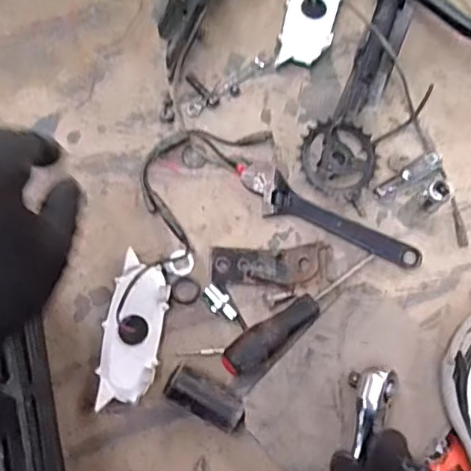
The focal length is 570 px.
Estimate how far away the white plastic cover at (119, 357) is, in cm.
54.7
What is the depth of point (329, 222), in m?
0.57
